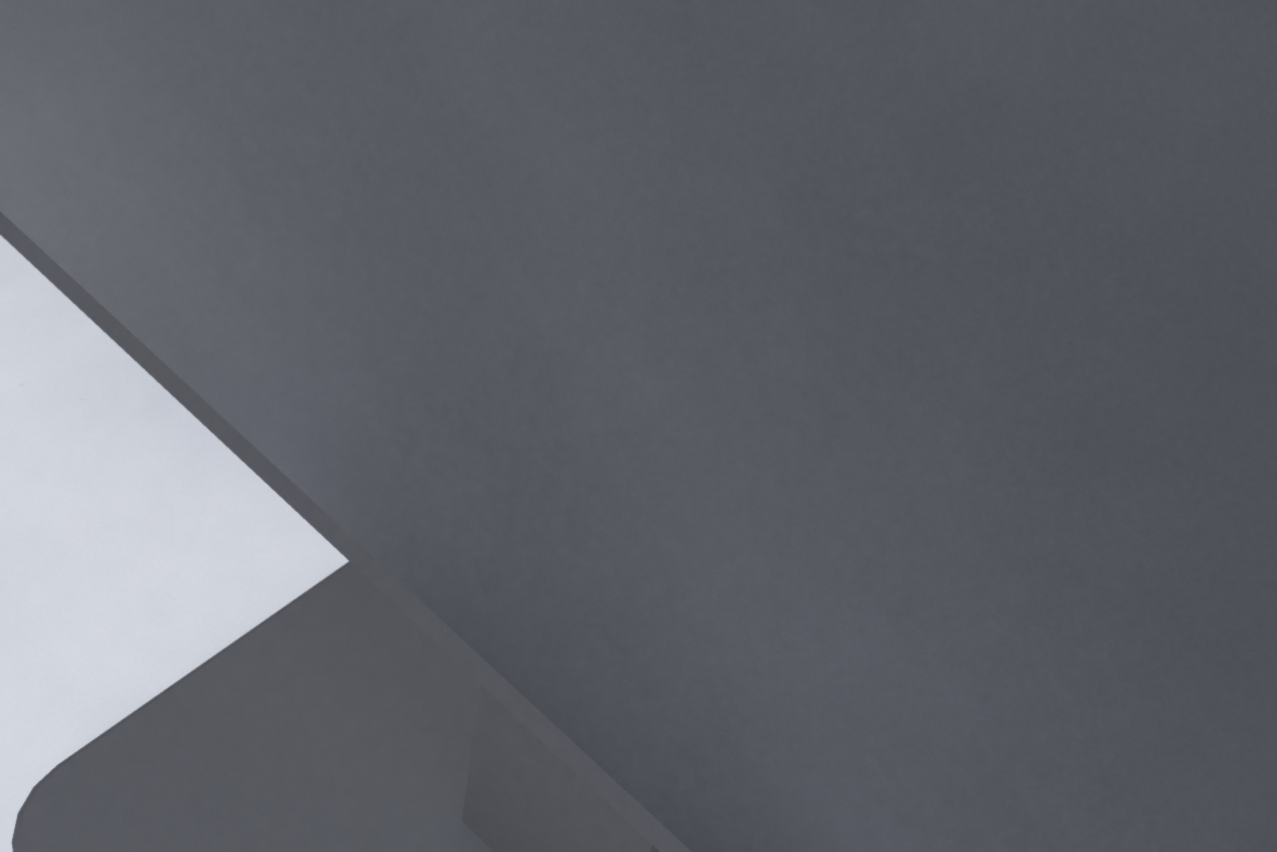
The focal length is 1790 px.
[request] Camera-to-pixel (24,836) range (metres)? Roughly is fine. Format: JSON
[reply] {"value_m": 0.44}
[request] Given pixel (658,708) and pixel (1097,70), return the one farther from the camera. Format: JSON
[reply] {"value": "pixel (658,708)"}
[request] Identify whichever of pixel (927,726) and pixel (56,295) lies farther from the camera. Format: JSON
[reply] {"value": "pixel (56,295)"}
[request] How far back from the lens is pixel (454,756) (metres)? Roughly is fine. Format: JSON
[reply] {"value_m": 0.47}
[request] I want to know how far pixel (1150,377) is from the camera. Give it in metres. Roughly is fine. Format: JSON
[reply] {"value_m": 0.21}
